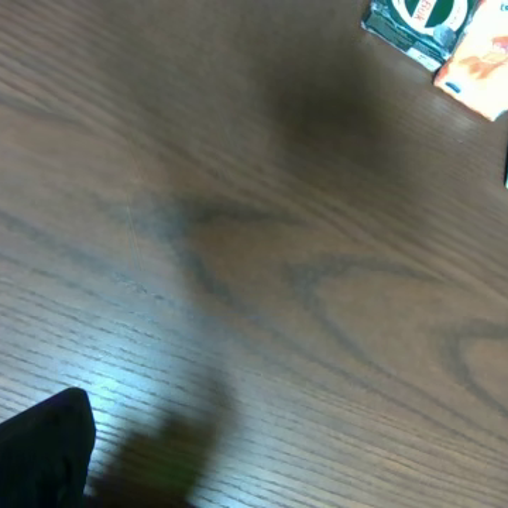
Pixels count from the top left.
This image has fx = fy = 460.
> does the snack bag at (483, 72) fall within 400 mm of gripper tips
yes
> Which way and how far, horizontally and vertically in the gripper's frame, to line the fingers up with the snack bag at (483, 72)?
right 115 mm and up 48 mm
